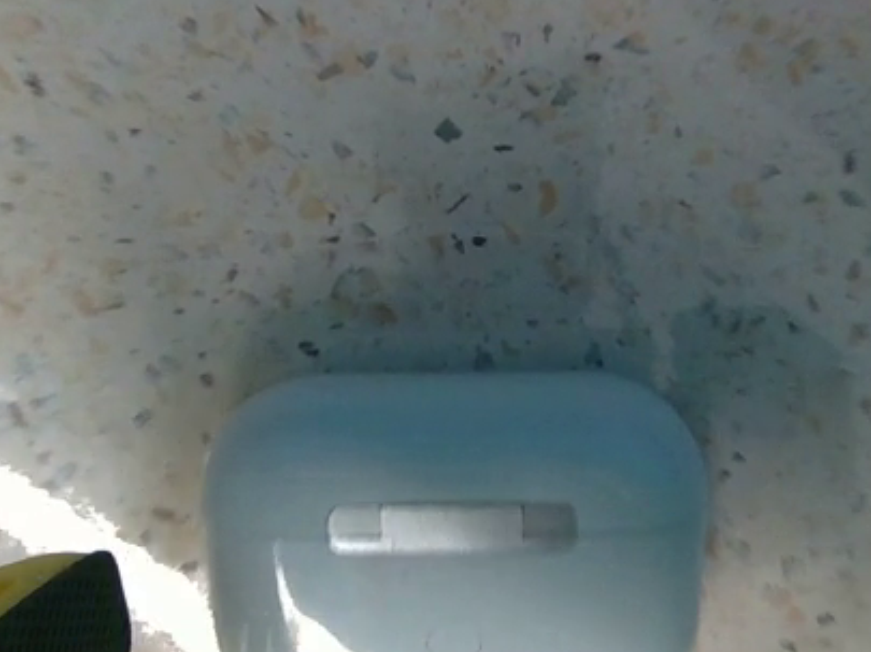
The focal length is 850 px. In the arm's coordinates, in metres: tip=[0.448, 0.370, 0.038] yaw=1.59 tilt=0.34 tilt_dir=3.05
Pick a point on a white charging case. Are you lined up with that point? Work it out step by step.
White charging case: pixel (454, 541)
Spot straight below the gripper: (505, 588)
Error right in the picture ≈ -0.005 m
Error up in the picture ≈ 0.006 m
Picture right, in the arm's axes = (cos(yaw), sin(yaw)) = (cos(1.59), sin(1.59)) = (-0.019, 1.000)
Picture up, in the arm's axes = (-sin(yaw), cos(yaw)) = (-1.000, -0.019)
Move = error right * picture right + error up * picture up = -0.005 * (-0.019, 1.000) + 0.006 * (-1.000, -0.019) = (-0.006, -0.005) m
New position = tip + move = (0.448, 0.370) + (-0.006, -0.005) = (0.442, 0.365) m
Distance to move = sqrt((-0.006)^2 + (-0.005)^2) = 0.008 m
Lined up (within 0.02 m)? 0.008 < 0.02, so yes
